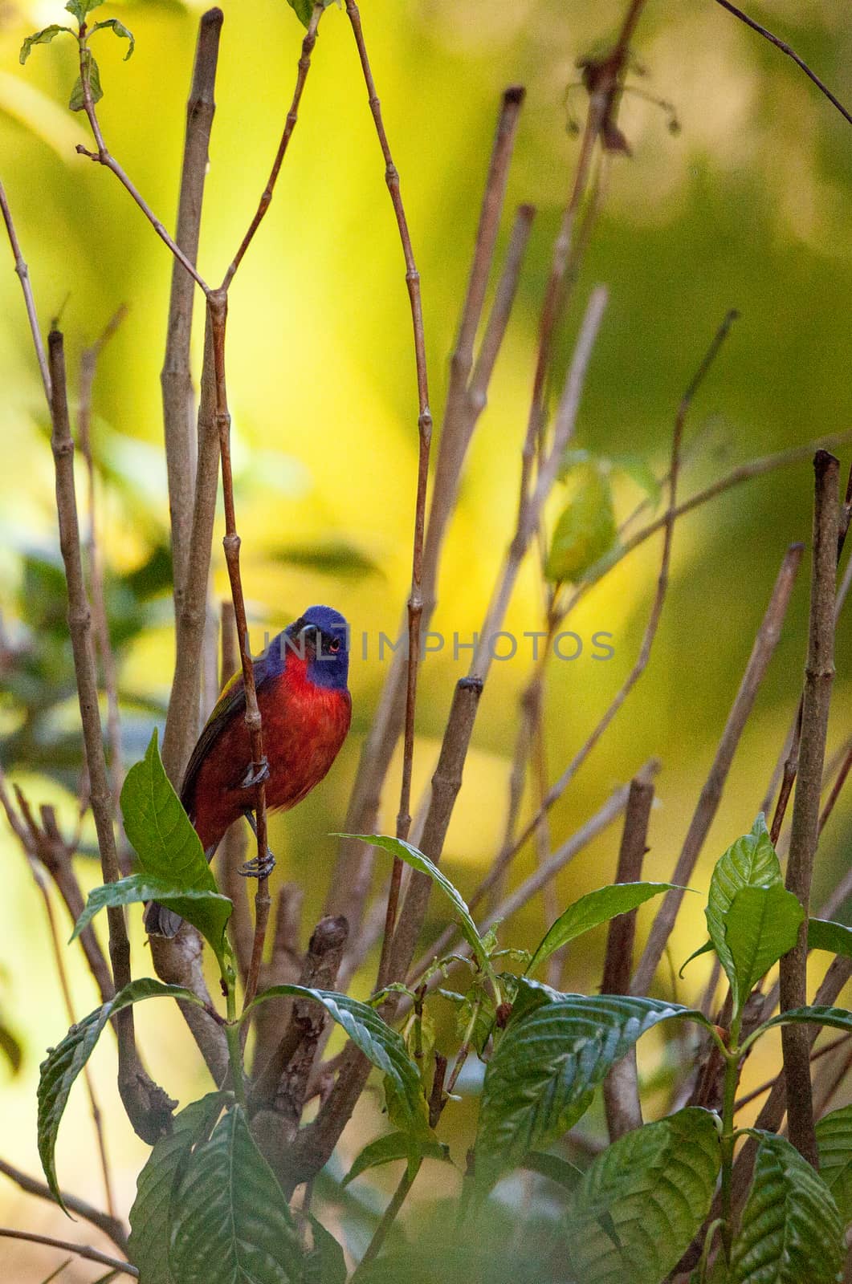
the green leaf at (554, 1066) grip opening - 33 millimetres.
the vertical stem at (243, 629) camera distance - 561 millimetres.
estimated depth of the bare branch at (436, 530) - 753 millimetres.
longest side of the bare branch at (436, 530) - 410 millimetres.
